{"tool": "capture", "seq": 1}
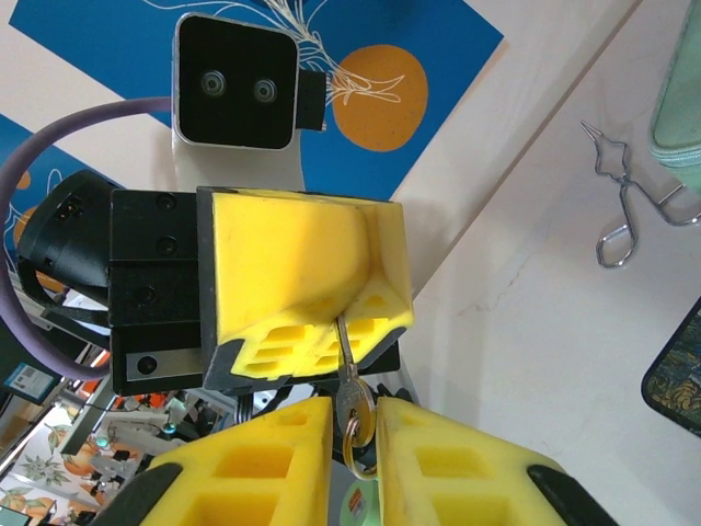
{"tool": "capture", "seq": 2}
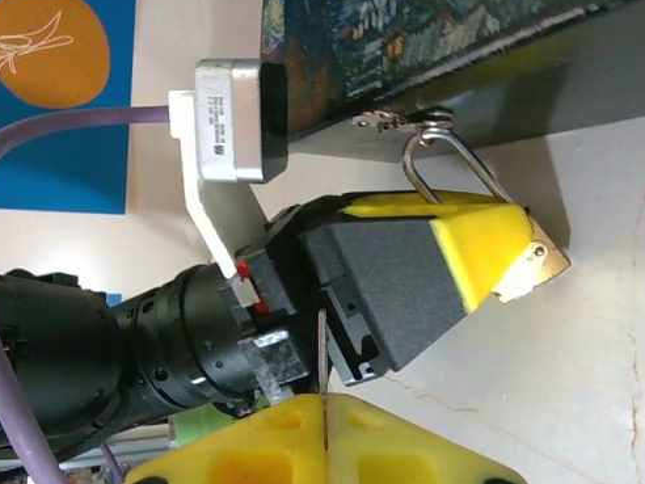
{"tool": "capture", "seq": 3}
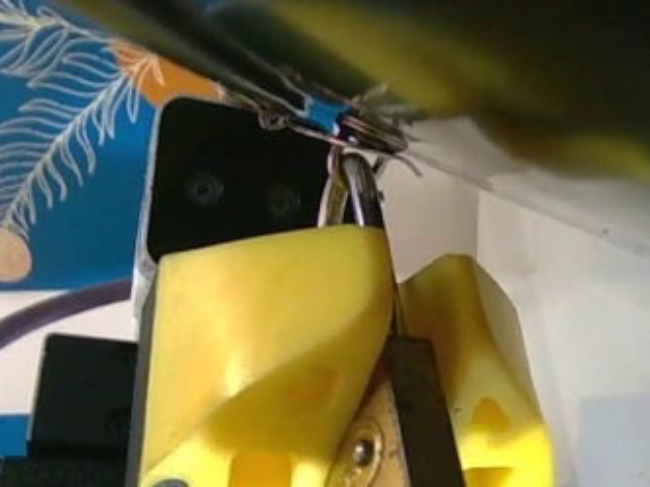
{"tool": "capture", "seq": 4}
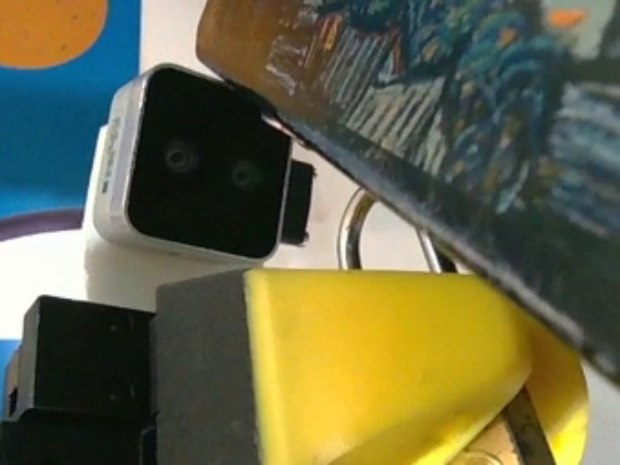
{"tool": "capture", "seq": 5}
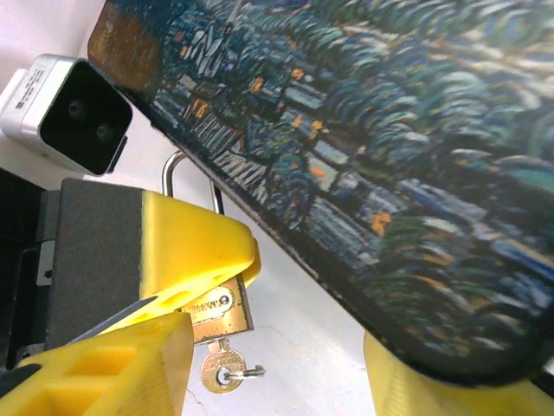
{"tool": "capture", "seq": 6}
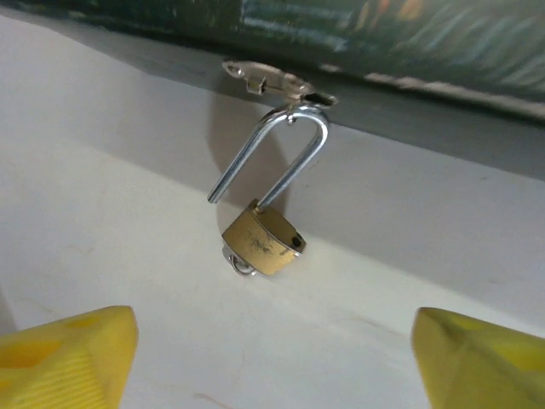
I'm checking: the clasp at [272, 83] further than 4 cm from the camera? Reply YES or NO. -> YES.
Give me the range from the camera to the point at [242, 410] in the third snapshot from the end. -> It's roughly 10.2 cm from the lens.
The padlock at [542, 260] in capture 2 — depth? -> Looks like 18.8 cm.
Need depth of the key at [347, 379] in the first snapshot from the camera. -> 9.4 cm or so.
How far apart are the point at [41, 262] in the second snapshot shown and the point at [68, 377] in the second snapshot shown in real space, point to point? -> About 65.6 cm apart.
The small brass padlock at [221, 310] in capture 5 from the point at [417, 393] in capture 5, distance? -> That's roughly 6.7 cm.
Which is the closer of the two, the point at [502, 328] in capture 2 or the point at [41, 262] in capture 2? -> Pretty sure it's the point at [502, 328] in capture 2.
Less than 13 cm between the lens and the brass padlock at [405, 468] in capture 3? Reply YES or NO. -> YES.
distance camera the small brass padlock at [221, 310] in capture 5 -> Around 11.3 cm.
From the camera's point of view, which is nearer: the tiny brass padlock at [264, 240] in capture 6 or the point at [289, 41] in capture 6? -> It looks like the point at [289, 41] in capture 6 is nearer.
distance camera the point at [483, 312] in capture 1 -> 54.7 cm.
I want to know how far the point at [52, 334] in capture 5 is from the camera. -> I'd say 9.7 cm.
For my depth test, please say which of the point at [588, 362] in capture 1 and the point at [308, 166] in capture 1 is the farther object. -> My answer is the point at [308, 166] in capture 1.
